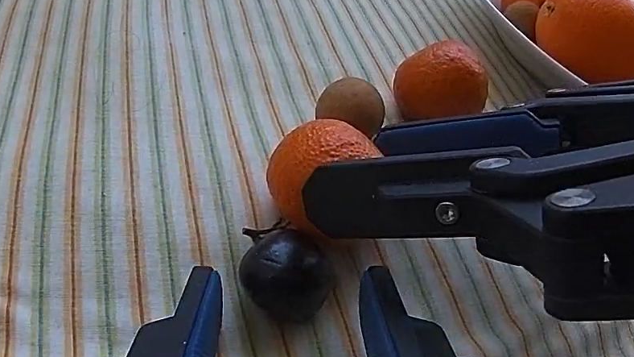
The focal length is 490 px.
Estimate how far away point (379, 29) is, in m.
0.242
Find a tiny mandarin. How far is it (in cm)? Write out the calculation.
Position in the image: (316, 143)
Edge pixels: (283, 216), (347, 123)
Size in pixels = sqrt((347 - 283)^2 + (216 - 123)^2) = 113 px
Real size ≈ 3.2 cm
Distance from the camera = focal length * real size / size in pixels = 490 * 3.2 / 113 = 13.9 cm
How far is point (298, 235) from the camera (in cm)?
12.9
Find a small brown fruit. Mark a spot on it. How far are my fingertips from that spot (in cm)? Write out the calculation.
Where the fingertips would meet: pixel (289, 282), depth ≈ 13.1 cm
Small brown fruit: pixel (351, 100), depth ≈ 17.1 cm
Forward = object depth - fingertip depth = 17.1 - 13.1 = 4.0 cm
Right of the fingertips ≈ 2.2 cm
Down from the fingertips ≈ -5.3 cm
Straight-line distance = sqrt(forward^2 + right^2 + down^2) = sqrt(4.0^2 + 2.2^2 + (-5.3)^2) = 7.0 cm
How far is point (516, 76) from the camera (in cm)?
24.7
